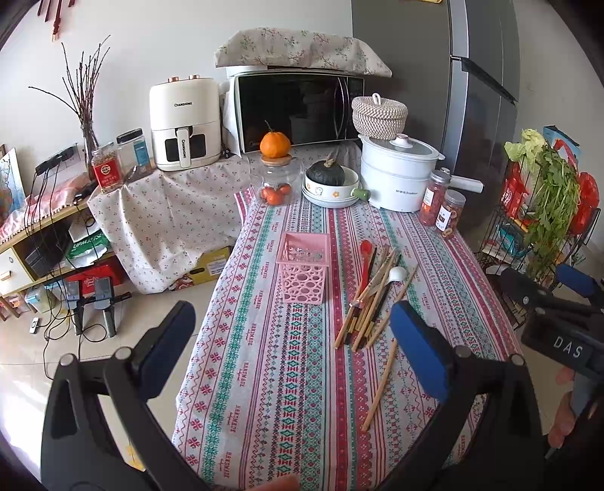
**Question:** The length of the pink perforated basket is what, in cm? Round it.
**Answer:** About 12 cm.

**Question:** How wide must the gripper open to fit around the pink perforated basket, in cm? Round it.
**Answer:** roughly 7 cm

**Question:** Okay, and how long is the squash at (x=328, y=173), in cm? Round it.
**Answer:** About 10 cm.

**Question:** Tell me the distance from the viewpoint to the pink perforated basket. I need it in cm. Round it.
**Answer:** Looks like 35 cm.

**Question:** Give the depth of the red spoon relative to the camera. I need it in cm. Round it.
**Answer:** The camera is 49 cm from the red spoon.

